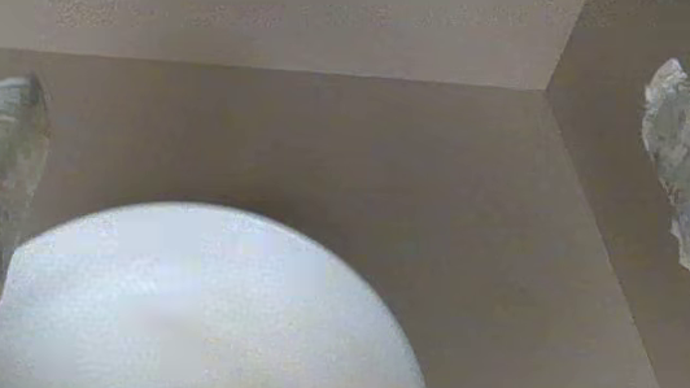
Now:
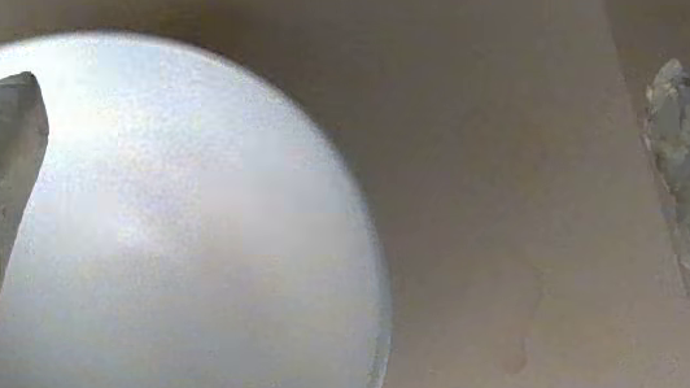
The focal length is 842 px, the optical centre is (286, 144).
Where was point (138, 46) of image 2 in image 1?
[217, 212]
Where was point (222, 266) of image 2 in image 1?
out of view
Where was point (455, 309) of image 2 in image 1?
out of view
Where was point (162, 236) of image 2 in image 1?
[226, 380]
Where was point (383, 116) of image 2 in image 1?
[407, 293]
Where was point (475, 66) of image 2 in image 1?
[484, 254]
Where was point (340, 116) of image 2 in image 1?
hidden
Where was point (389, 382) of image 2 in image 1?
out of view
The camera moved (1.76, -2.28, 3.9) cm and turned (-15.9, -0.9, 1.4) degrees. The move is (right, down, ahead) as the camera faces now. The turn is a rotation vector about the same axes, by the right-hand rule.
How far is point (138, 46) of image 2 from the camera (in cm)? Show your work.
In image 1: (217, 212)
Lens distortion: small
Corrected for the turn = (217, 212) rotated by (15.9, 0.9, -1.4) degrees = (228, -22)
Shift in x = 228 - 138 = 90 px
Pixels from centre = 228 - 286 = -58 px
Depth = (focal length * move right - pixels from centre * move ahead) / shift = (842 * 1.76 - (-58) * 3.9) / 90 = (1481.92 - (-226.2)) / 90 = 1708.12 / 90 = 19.0 cm
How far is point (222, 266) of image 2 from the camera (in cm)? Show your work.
In image 1: out of view, so can't triangulate
Depth ~ 20.9 cm
